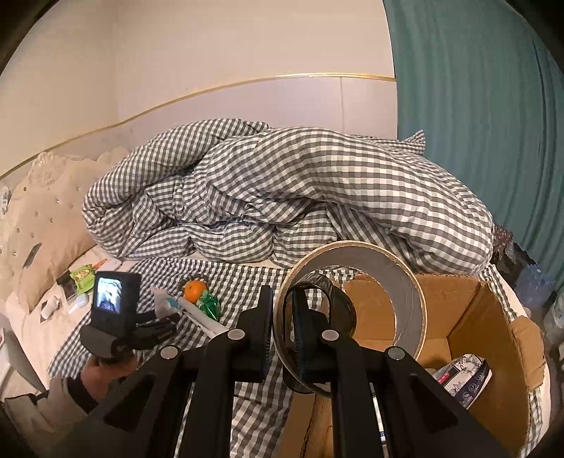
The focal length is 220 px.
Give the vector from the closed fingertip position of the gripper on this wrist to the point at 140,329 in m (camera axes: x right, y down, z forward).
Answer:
(-0.186, 0.084, 0.092)

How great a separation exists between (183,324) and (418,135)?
107.9 centimetres

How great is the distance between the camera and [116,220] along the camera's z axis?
0.535m

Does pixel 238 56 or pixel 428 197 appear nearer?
pixel 428 197

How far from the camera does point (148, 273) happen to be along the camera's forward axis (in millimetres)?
564

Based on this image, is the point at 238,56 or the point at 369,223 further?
the point at 238,56

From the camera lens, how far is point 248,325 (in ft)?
0.290

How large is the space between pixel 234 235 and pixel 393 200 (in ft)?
1.311

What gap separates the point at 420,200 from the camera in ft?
0.899

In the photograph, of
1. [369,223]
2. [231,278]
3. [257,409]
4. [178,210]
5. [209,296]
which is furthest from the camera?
[178,210]

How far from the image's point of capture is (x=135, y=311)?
0.220 m

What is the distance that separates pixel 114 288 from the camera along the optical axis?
0.718 ft

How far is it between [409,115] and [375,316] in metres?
1.293

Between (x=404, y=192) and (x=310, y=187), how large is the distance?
0.631 feet

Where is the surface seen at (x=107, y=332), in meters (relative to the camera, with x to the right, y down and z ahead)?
(-0.222, 0.122, 0.190)

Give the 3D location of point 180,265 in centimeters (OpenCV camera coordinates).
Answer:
(-30.1, 8.5, 59.1)

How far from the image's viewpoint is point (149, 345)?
0.220 metres

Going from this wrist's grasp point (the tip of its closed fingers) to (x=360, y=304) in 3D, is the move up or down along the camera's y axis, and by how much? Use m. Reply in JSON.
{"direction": "down", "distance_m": 0.063}

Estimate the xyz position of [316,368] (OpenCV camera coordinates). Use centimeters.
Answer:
(1.2, 4.6, 6.5)

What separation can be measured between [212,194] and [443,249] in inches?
18.92

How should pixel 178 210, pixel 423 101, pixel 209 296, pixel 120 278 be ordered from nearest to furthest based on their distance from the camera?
pixel 120 278 → pixel 209 296 → pixel 178 210 → pixel 423 101

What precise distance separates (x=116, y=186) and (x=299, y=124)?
3.400ft

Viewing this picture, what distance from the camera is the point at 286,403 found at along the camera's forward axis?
259 mm

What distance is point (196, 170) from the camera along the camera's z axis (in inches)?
21.45

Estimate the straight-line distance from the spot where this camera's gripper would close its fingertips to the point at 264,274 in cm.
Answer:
40.0

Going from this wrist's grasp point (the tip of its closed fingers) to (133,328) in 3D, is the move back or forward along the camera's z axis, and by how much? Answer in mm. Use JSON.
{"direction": "forward", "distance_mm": 81}

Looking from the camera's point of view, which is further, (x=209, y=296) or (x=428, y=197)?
(x=209, y=296)
